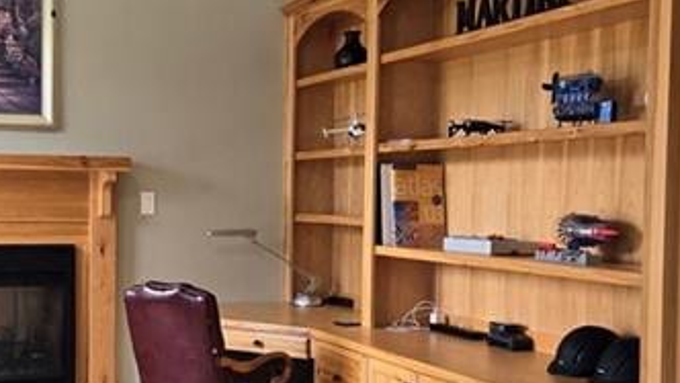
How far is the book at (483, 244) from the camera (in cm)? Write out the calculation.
Opposite edges: (442, 245), (536, 246)
Physical size ≈ 38.3 cm
Size in the image = √((536 − 442)² + (246 − 245)²) = 94 px
Focal length ≈ 960 px
Depth = focal length × physical size / size in the image = 960 × 38.3 / 94 = 391.1 cm
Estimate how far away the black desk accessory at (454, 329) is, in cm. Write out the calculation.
Opposite edges: (429, 323), (485, 338)
Physical size ≈ 26.2 cm
Size in the image = √((485 − 429)² + (338 − 323)²) = 58 px
Depth = focal length × physical size / size in the image = 960 × 26.2 / 58 = 433.7 cm
